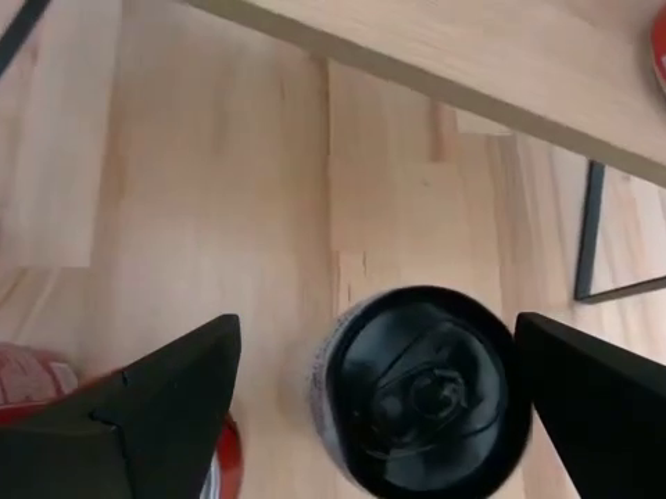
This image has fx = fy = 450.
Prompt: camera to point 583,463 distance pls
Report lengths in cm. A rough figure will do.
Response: about 8 cm

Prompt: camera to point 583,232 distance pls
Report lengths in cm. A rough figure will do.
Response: about 32 cm

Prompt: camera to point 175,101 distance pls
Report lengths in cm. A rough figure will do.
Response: about 29 cm

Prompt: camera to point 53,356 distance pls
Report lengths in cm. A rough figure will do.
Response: about 23 cm

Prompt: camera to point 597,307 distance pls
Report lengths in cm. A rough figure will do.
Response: about 30 cm

